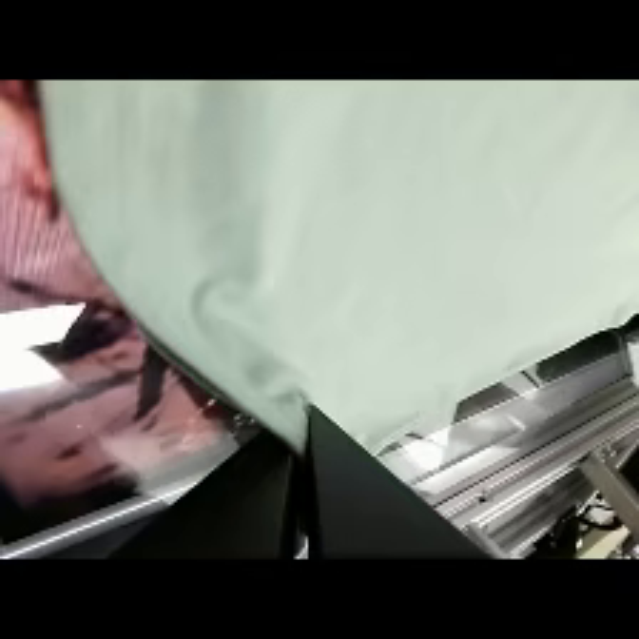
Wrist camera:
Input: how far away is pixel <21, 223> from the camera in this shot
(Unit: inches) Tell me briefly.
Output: The depth of pixel <21, 223> is 5.0 inches.
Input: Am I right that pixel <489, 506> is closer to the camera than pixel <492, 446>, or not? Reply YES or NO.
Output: NO.
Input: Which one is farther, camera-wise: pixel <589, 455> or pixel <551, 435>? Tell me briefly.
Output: Of pixel <589, 455> and pixel <551, 435>, the one farther from the camera is pixel <589, 455>.
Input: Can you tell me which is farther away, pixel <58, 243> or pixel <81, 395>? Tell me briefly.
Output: Looking at pixel <58, 243> and pixel <81, 395>, the one further back is pixel <81, 395>.
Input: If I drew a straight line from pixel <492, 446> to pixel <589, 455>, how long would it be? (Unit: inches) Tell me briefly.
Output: The straight-line distance between pixel <492, 446> and pixel <589, 455> is 6.9 inches.
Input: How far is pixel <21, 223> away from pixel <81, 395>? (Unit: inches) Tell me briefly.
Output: The real-world distance between pixel <21, 223> and pixel <81, 395> is approximately 2.1 inches.
